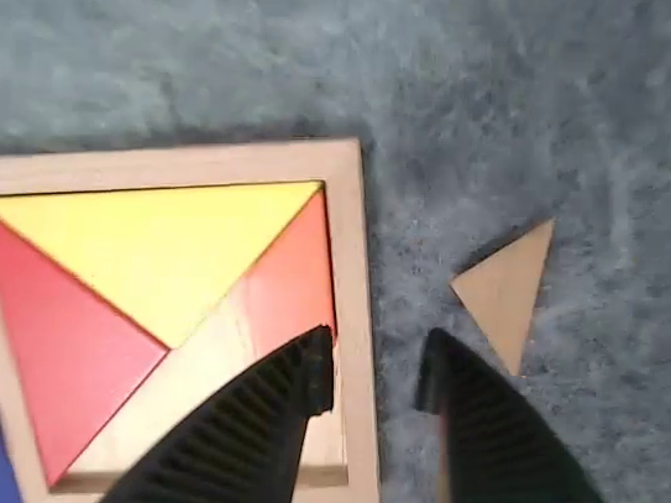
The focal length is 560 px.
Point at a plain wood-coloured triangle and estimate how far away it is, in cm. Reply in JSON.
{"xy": [508, 293], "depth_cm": 16.8}
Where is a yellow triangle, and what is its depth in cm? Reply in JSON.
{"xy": [160, 239], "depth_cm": 17.0}
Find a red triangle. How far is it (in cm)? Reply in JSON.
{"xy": [61, 338], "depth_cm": 18.2}
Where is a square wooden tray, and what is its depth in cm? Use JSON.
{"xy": [360, 270], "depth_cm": 17.1}
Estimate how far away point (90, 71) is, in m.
0.164
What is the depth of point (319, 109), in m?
0.166
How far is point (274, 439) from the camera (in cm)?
9.6
